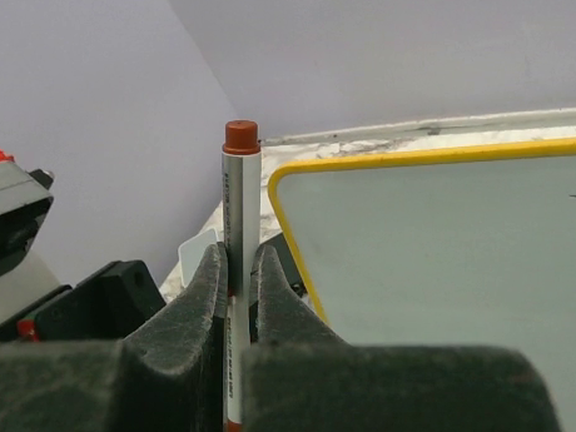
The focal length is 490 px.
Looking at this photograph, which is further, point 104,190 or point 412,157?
point 104,190

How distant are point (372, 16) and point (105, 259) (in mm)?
528

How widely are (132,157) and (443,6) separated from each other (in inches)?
19.76

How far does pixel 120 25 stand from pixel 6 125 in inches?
9.61

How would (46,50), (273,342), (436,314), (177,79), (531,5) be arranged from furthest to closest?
(177,79)
(46,50)
(531,5)
(436,314)
(273,342)

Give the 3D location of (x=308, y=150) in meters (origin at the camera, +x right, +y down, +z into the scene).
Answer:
(0.036, -0.115, 0.861)

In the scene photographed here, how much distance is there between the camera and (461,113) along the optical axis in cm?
74.0

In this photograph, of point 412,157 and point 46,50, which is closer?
point 412,157

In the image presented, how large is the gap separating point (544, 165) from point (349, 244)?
0.409 feet

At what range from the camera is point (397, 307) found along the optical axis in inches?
12.80

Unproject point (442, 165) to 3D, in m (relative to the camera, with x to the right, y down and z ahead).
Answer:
(0.077, -0.025, 0.248)

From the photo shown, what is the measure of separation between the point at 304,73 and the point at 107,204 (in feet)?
1.26

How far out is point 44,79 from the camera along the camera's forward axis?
65.3cm

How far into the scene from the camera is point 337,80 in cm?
79.6

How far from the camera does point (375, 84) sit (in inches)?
30.29

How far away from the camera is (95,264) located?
2.371ft

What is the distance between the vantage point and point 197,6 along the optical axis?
0.80m

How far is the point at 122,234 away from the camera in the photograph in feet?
2.49

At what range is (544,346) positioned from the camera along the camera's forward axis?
285mm

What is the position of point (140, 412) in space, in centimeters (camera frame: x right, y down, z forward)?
(-1.4, 1.8, 4.6)

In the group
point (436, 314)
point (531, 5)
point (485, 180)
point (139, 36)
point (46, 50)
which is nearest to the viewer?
point (485, 180)

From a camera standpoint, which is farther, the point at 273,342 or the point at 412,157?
the point at 412,157
